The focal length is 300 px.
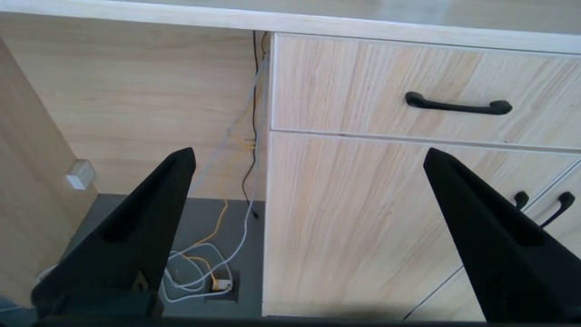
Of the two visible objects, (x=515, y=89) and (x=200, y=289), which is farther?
(x=200, y=289)

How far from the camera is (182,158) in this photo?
0.121 m

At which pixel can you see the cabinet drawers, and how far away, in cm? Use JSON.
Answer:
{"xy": [409, 100], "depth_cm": 36.4}

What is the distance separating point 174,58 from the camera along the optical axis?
847 millimetres

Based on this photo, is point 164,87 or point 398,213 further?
point 164,87

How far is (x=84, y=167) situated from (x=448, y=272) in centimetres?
121.5

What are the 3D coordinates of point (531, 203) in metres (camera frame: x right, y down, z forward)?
(0.403, 0.046, 0.525)

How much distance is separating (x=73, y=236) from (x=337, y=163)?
3.750 ft

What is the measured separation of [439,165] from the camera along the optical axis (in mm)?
125

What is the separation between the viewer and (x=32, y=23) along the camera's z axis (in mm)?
789

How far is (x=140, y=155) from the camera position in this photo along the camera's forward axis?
1123 millimetres

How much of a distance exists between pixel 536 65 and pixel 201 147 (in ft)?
3.121

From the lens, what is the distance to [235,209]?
4.097ft

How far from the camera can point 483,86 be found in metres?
0.359

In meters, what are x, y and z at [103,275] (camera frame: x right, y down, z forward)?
(-0.046, 0.024, 0.075)

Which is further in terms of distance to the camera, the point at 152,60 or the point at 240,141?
the point at 240,141

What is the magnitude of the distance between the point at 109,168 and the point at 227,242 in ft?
1.765

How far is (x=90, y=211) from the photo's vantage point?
1218 millimetres
